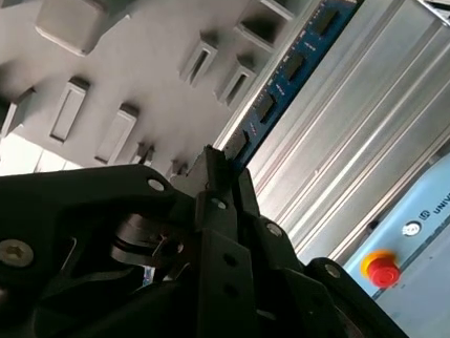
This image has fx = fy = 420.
Please check if the red button's width goes beyond 66 mm. (yes/no)
no
